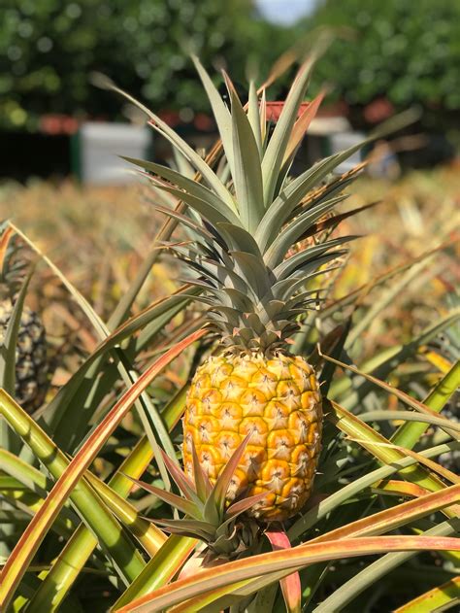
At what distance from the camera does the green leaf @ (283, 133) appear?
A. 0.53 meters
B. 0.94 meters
B
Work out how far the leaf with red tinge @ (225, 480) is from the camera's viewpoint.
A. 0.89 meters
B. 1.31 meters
A
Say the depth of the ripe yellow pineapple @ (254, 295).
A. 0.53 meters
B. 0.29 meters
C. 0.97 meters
C
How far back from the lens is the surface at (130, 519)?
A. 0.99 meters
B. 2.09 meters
A
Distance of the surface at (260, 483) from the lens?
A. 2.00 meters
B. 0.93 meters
B
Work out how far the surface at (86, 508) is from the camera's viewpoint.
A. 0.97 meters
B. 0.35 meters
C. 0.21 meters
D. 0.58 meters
A
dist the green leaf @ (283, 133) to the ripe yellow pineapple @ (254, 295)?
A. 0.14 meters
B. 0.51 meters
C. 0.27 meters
A
